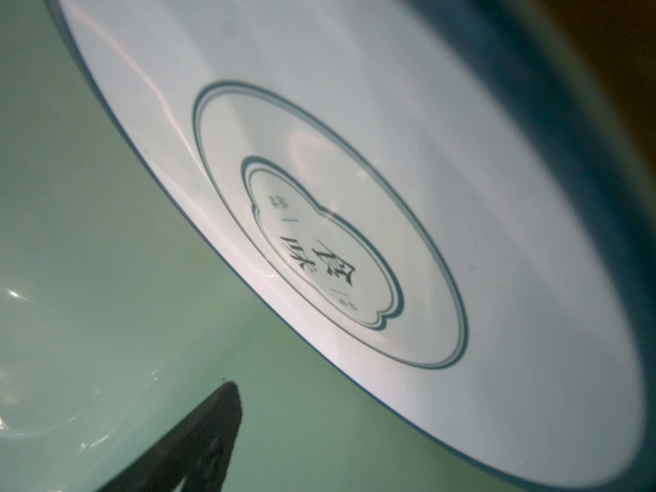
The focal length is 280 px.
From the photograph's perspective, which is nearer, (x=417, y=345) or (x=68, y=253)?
(x=417, y=345)

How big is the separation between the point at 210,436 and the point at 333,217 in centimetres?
6.6

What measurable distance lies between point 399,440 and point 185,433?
0.112 m

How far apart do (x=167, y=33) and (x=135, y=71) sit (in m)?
0.033

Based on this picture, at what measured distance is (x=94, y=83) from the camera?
10.9 cm

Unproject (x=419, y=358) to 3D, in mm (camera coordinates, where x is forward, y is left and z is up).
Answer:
(93, -32, -37)

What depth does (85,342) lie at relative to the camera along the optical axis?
0.182 m

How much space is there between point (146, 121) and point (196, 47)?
0.058 metres

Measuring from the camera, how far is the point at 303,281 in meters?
0.137

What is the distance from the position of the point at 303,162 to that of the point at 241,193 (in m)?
0.046

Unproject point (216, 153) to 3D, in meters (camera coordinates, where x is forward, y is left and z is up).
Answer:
(0.096, 0.035, 0.028)

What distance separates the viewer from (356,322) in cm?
12.8

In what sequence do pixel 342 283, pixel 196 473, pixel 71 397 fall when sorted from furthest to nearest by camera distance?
1. pixel 71 397
2. pixel 342 283
3. pixel 196 473

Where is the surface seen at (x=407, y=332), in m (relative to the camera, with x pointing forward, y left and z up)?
(0.090, -0.027, -0.027)

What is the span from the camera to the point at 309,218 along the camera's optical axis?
0.281 feet

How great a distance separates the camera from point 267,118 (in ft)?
0.210

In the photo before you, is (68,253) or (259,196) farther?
(68,253)

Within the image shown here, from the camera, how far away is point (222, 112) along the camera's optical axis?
76mm

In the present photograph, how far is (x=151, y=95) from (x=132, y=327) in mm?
150

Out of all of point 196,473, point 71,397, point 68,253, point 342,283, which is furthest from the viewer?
point 71,397

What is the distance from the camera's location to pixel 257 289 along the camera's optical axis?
0.167 metres

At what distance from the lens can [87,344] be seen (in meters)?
0.183

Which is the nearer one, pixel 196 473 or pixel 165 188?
pixel 196 473
